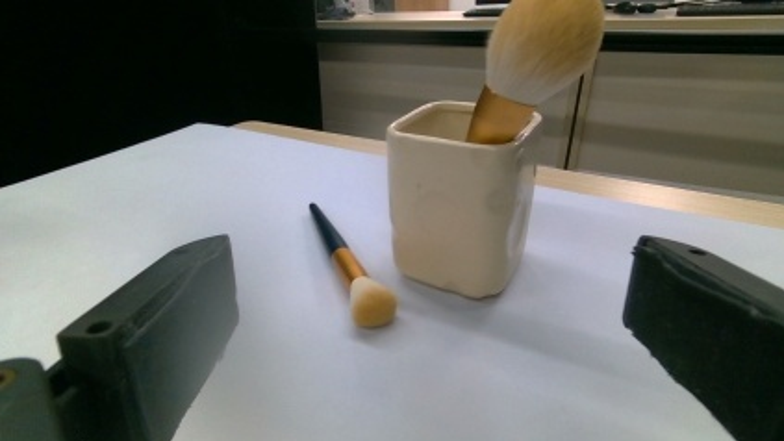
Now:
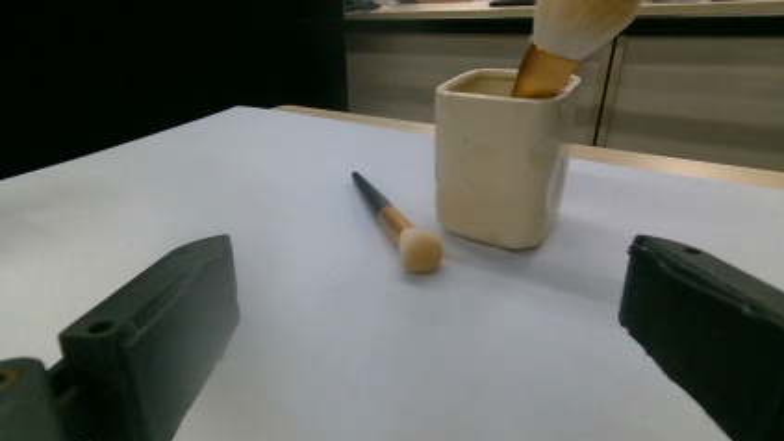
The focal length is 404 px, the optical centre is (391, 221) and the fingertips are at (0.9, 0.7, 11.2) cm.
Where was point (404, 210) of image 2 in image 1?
[361, 250]
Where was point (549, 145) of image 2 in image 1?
[507, 194]
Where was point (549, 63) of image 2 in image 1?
[504, 108]
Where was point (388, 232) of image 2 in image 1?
[341, 278]
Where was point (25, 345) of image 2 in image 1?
out of view
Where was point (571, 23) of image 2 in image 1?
[525, 69]
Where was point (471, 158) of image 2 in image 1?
[426, 204]
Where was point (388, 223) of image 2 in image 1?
[341, 268]
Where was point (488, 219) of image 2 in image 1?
[446, 267]
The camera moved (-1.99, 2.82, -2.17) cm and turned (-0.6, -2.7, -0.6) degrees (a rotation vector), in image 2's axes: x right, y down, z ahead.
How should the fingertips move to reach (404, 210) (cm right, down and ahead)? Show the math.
In image 1: (361, 250)
Lens distortion: small
Without the rotation = (361, 250) rotated by (0.6, 2.7, 0.6) degrees = (380, 245)
Disparity in y = 245 - 210 = 35 px
Pixels from centre = 245 - 221 = 24 px
Depth = (focal length * move down - pixels from centre * move ahead) / disparity = (404 * 2.82 - 24 * (-2.17)) / 35 = (1139.28 - (-52.08)) / 35 = 1191.36 / 35 = 34.0 cm
Right of the camera = (x - centre x) * depth / focal length = (404 - 391) * 34.0 / 404 = 1.1 cm
Down from the camera = (y - centre y) * depth / focal length = (210 - 221) * 34.0 / 404 = -0.9 cm
Offset = (right, down, depth) - fingertips = (1.1, -0.9, 34.0) - (0.9, 0.7, 11.2) = (0.2, -1.6, 22.8) cm
If I closed now, would that point be between the fingertips? no
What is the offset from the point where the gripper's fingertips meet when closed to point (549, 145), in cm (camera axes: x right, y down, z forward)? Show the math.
In image 1: (507, 194)
Lens distortion: small
Without the rotation = (507, 194) rotated by (0.6, 2.7, 0.6) degrees = (528, 191)
Disparity in y = 191 - 145 = 46 px
Pixels from centre = 191 - 221 = -30 px
Depth = (focal length * move down - pixels from centre * move ahead) / disparity = (404 * 2.82 - (-30) * (-2.17)) / 46 = (1139.28 - 65.1) / 46 = 1074.18 / 46 = 23.4 cm
Right of the camera = (x - centre x) * depth / focal length = (549 - 391) * 23.4 / 404 = 9.2 cm
Down from the camera = (y - centre y) * depth / focal length = (145 - 221) * 23.4 / 404 = -4.4 cm
Offset = (right, down, depth) - fingertips = (9.2, -4.4, 23.4) - (0.9, 0.7, 11.2) = (8.3, -5.1, 12.2) cm
If I closed now, would that point be between the fingertips? no
